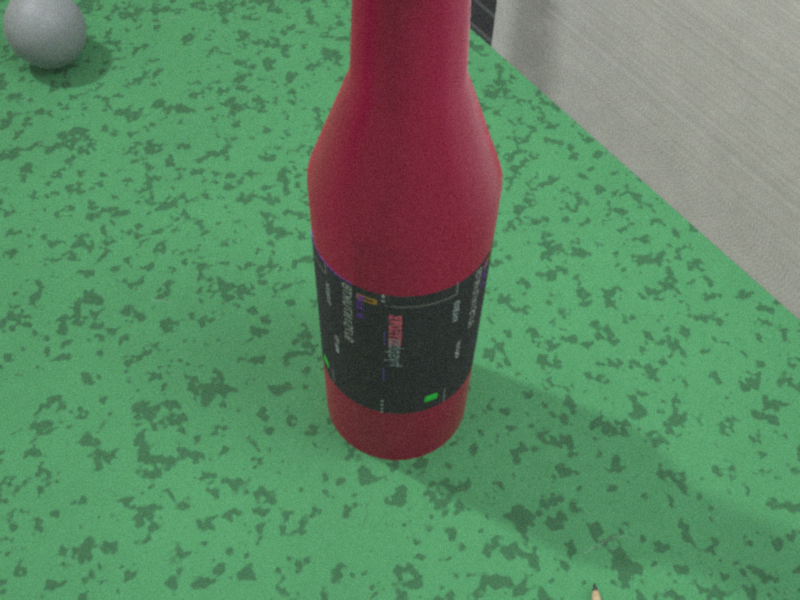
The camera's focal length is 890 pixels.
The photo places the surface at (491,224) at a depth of 27.1 cm.
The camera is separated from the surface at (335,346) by 31.6 cm.
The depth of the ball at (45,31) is 47.2 cm.
